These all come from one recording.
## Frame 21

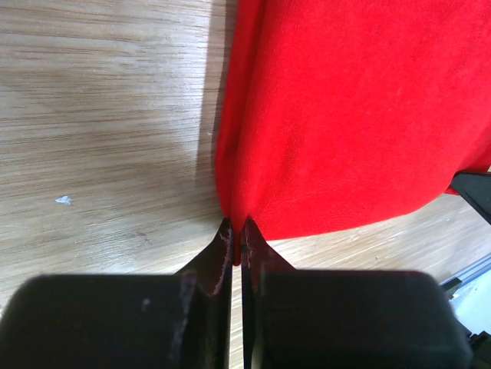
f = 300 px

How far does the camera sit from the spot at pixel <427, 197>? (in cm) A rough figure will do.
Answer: 24 cm
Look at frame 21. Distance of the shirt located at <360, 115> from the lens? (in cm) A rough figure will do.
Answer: 15 cm
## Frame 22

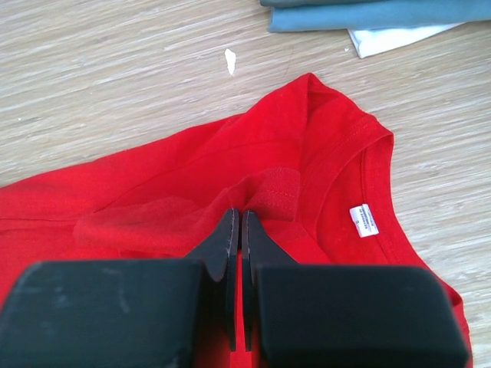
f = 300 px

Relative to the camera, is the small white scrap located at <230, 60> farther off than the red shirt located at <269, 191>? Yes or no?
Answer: Yes
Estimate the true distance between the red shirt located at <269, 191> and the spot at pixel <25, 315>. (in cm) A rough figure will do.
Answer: 12 cm
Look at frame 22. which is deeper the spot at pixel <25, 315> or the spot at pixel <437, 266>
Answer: The spot at pixel <437, 266>
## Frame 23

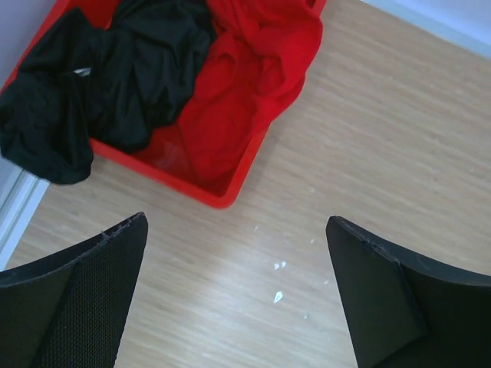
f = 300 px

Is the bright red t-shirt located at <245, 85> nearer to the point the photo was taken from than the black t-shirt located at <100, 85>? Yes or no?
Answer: No
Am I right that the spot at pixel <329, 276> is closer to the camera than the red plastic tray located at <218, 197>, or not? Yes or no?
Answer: No
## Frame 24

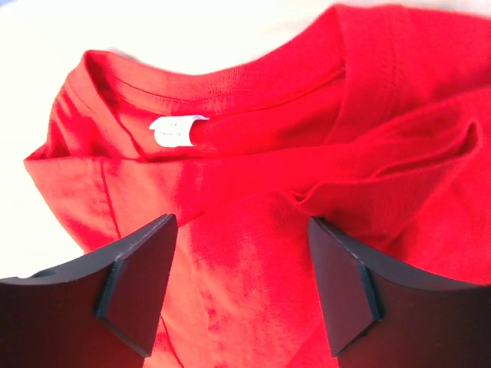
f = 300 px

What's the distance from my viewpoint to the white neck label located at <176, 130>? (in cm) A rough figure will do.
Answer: 16 cm
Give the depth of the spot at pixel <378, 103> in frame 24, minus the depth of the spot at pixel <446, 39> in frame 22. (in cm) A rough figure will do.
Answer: -17 cm
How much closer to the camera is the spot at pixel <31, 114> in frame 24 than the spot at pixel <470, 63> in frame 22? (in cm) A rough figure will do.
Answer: 4 cm
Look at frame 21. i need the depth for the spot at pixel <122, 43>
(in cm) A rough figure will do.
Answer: 9 cm
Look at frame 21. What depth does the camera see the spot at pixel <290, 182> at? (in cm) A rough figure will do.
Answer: 15 cm
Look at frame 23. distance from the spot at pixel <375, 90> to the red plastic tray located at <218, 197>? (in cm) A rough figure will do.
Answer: 31 cm
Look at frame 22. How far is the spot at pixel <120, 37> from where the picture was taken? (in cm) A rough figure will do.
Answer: 33 cm
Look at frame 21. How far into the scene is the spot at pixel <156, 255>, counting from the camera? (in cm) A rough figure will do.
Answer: 14 cm
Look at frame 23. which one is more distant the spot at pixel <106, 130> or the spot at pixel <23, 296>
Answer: The spot at pixel <106, 130>
